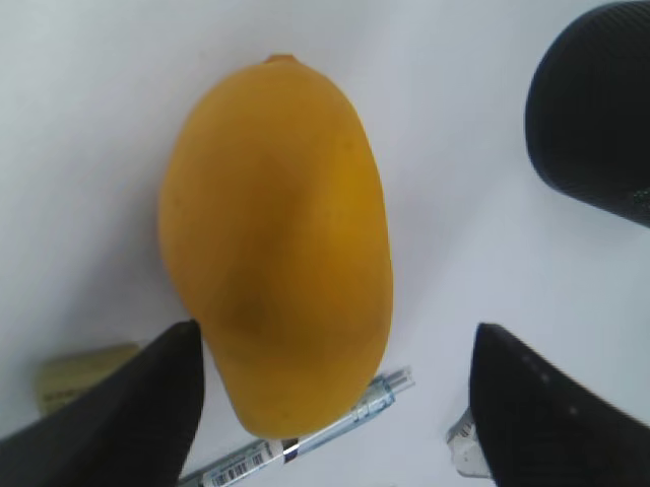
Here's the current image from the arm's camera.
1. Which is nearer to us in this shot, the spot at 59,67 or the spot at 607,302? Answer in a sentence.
The spot at 59,67 sits closer.
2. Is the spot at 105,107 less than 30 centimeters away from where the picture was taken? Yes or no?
Yes
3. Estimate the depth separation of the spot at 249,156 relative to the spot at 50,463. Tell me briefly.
6 centimeters farther.
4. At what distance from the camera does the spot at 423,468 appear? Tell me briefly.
Close to 25 centimeters.
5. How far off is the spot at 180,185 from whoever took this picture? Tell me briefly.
Around 13 centimeters.
